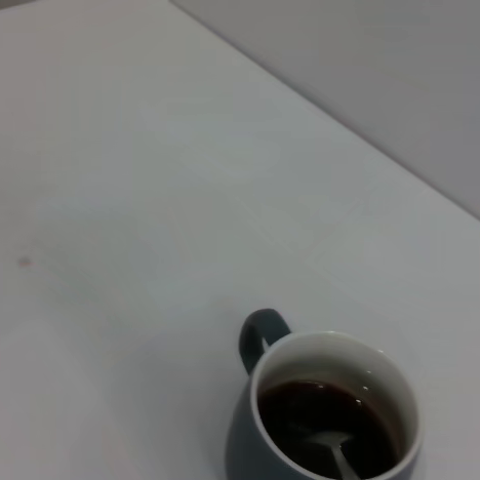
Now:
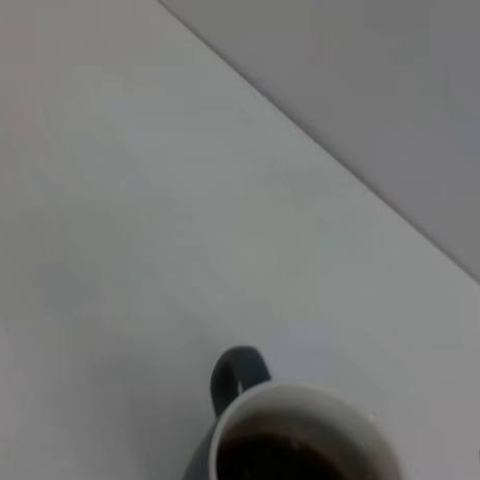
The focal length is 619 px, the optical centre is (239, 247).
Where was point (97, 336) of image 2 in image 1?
[148, 319]
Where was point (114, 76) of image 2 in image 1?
[134, 86]
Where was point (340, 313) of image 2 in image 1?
[359, 279]
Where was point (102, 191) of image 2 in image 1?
[136, 192]
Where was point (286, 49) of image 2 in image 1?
[289, 44]
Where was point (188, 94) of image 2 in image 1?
[203, 96]
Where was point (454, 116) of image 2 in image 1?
[448, 91]
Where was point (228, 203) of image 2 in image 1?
[249, 191]
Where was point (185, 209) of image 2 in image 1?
[211, 201]
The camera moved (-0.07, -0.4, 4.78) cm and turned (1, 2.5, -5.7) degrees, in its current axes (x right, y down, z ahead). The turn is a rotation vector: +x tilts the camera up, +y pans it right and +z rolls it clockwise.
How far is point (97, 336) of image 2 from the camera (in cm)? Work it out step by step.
In image 1: (148, 319)
Lens distortion: small
Corrected for the turn = (148, 319) rotated by (-1, -2.5, 5.7) degrees = (113, 320)
Disparity in x = 113 − 97 = 16 px
Pixels from centre = 113 − 239 = -126 px
Depth = (focal length × move right − pixels from centre × move ahead) / disparity = (619 × (-0.07) − (-126) × 4.78) / 16 = (-43.33 − (-602.28)) / 16 = 558.95 / 16 = 34.9 cm
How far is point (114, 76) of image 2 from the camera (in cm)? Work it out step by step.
In image 1: (134, 86)
Lens distortion: small
Corrected for the turn = (134, 86) rotated by (-1, -2.5, 5.7) degrees = (123, 85)
Disparity in x = 123 − 114 = 9 px, too small to triangulate
Depth by eye ≈ 53.5 cm
